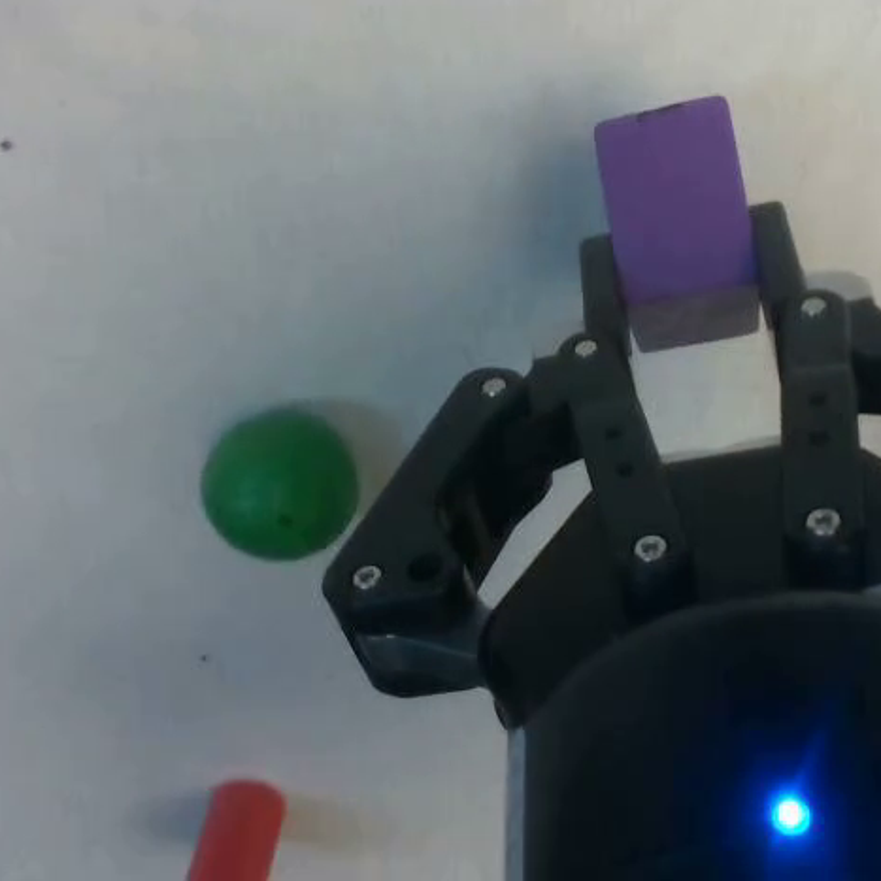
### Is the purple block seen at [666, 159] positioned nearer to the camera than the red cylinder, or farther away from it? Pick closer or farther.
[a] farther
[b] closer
[b]

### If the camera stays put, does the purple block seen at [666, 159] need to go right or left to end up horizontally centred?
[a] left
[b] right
[a]

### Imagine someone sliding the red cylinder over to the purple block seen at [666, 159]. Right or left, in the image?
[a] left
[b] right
[b]

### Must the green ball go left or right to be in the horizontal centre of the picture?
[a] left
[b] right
[b]

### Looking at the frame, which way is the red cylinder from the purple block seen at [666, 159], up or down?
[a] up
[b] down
[b]

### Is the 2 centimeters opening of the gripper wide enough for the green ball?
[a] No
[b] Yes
[a]

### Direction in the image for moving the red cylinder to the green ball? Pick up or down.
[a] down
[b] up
[b]

